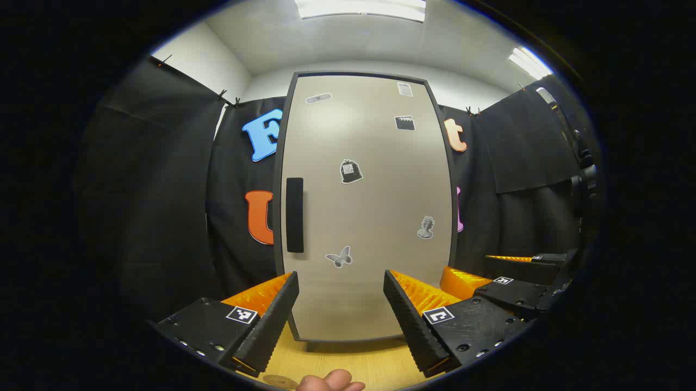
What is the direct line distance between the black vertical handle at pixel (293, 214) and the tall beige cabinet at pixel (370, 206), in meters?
about 0.135 meters
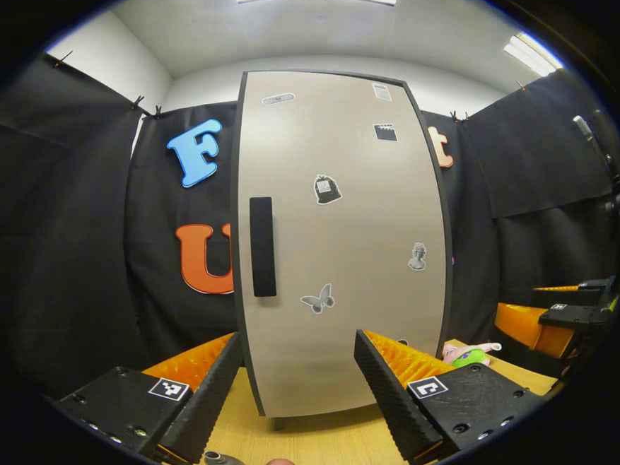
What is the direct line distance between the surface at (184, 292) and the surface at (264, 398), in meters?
about 0.539 meters
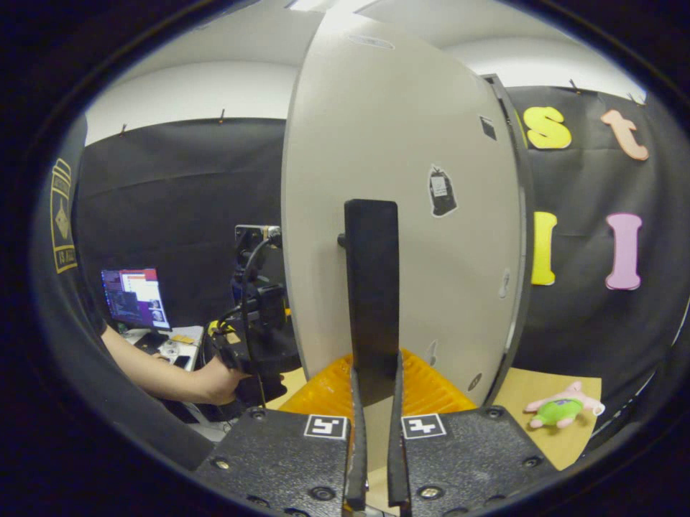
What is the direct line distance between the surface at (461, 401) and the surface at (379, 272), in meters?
about 0.077 meters
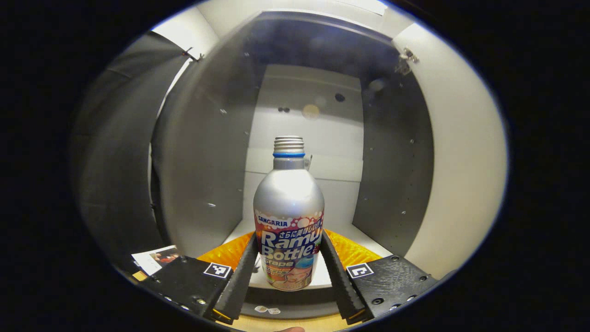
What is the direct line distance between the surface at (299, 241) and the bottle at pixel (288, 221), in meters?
about 0.025 meters
